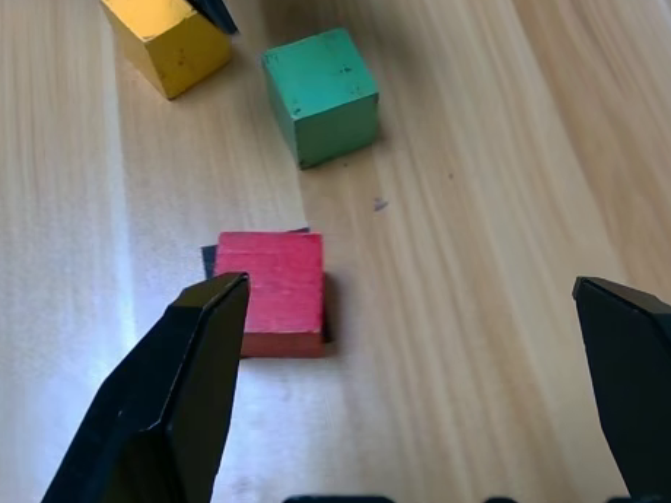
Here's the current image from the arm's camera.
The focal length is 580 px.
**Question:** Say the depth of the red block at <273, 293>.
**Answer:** About 8.5 in.

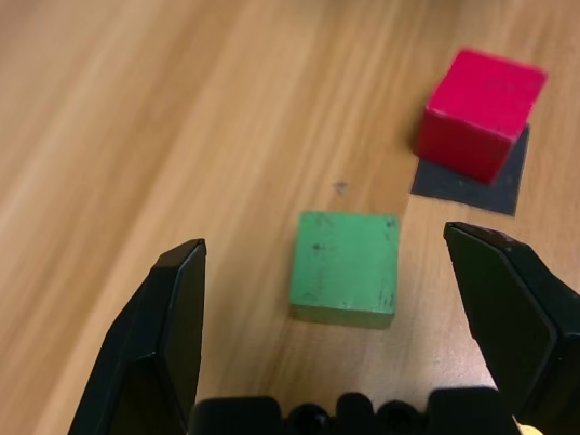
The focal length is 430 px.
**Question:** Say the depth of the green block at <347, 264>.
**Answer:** About 6.7 in.

